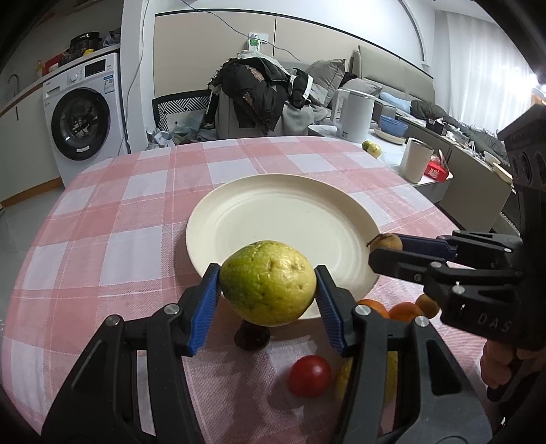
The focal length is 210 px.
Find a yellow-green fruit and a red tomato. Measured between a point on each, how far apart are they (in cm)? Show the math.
Yellow-green fruit: at (268, 283), depth ≈ 9.2 cm
Red tomato: at (310, 375), depth ≈ 9.9 cm
Offset in the image plane ≈ 7.2 cm
Depth offset = 9.9 − 9.2 = 0.7 cm
Distance = √(offset in the image plane² + depth offset²) = √(7.2² + 0.7²) = 7.2 cm
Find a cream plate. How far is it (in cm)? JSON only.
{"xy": [283, 212], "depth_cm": 25.3}
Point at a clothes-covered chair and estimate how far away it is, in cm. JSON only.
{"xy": [252, 99], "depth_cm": 96.7}
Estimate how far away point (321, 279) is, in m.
0.102
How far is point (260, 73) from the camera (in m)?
1.016
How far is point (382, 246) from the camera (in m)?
0.136
